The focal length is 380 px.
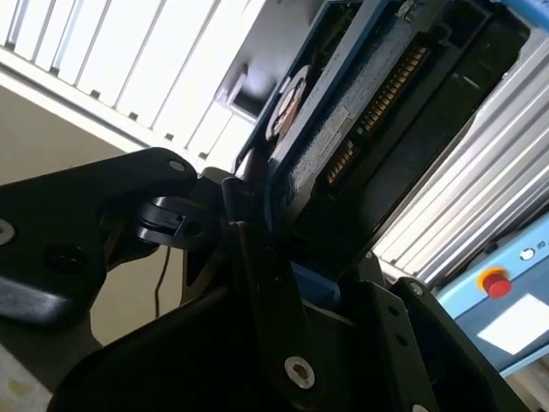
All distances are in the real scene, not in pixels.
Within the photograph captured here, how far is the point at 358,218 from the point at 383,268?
0.420 metres

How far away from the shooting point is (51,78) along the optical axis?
37.1 centimetres

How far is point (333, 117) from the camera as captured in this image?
0.386 ft

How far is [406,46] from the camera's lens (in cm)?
9.6

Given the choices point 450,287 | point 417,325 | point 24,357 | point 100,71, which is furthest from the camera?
point 450,287

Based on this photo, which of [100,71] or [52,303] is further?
[100,71]

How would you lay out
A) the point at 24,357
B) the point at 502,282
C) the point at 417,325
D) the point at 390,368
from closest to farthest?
the point at 24,357, the point at 390,368, the point at 417,325, the point at 502,282

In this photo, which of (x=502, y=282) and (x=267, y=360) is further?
(x=502, y=282)

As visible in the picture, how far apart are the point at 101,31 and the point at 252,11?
0.464ft

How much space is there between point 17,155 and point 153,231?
0.396 m

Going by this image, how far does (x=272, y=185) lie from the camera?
0.137m

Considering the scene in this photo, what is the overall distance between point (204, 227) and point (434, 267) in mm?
458

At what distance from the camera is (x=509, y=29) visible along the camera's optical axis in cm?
8.7

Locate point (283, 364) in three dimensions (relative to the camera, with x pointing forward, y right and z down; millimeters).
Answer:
(69, 2, 28)

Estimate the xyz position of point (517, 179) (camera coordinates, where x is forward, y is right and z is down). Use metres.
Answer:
(0.438, 0.280, -0.031)

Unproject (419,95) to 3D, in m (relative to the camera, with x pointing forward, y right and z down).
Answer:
(0.095, 0.036, -0.028)

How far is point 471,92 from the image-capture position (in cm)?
9.2

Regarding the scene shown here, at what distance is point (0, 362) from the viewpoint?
0.198 feet

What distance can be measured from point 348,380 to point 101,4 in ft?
1.235

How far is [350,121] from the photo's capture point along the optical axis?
0.346 feet

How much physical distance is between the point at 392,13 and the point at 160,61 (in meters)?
0.299

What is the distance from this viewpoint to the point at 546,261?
1.498 feet
